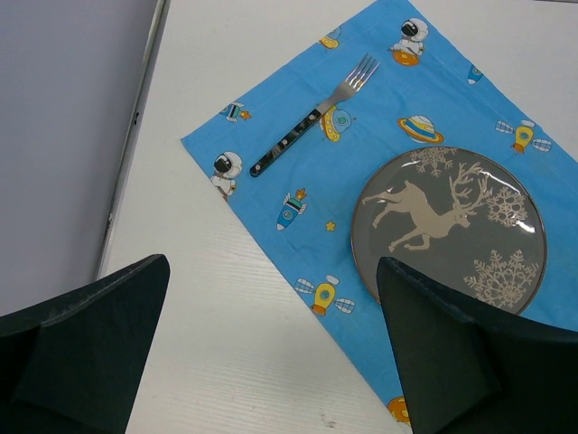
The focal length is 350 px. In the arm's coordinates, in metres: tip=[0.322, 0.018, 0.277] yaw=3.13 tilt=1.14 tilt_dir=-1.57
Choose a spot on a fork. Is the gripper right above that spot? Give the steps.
Fork: at (312, 117)
Spot straight below the gripper: (288, 297)
Offset right in the image ≈ 0.028 m
Offset up in the image ≈ 0.217 m
Image right, in the arm's axes = (cos(yaw), sin(yaw)) = (cos(3.13), sin(3.13)) = (-1.000, 0.012)
Image up, in the arm's axes = (-sin(yaw), cos(yaw)) = (-0.012, -1.000)
Move = offset right × image right + offset up × image up = 0.028 × (-1.000, 0.012) + 0.217 × (-0.012, -1.000) = (-0.031, -0.217) m
Goal = tip + move = (0.322, 0.018) + (-0.031, -0.217) = (0.291, -0.199) m
Distance to move = √((-0.031)² + (-0.217)²) = 0.219 m
Lined up (within 0.02 m)? 0.219 ≥ 0.02, so no
